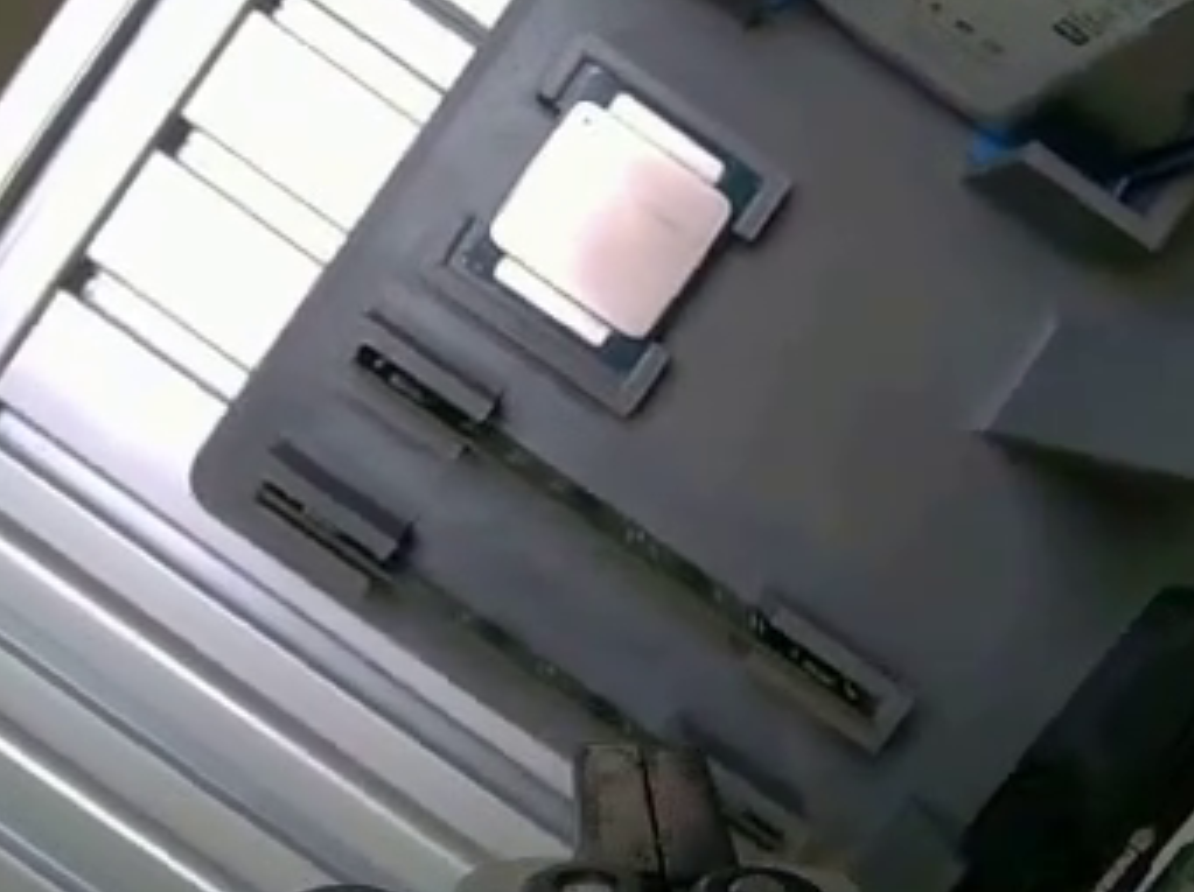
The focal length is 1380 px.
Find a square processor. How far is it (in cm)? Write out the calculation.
Pixel: (614, 222)
Edges: (529, 163), (692, 272)
Span in pixels = sqrt((692 - 529)^2 + (272 - 163)^2) = 196 px
Real span: about 4.2 cm
Depth = focal length * real span / span in pixels = 1380 * 4.2 / 196 = 29.6 cm
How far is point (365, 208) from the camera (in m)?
0.317
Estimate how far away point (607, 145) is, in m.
0.298
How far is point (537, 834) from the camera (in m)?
0.324
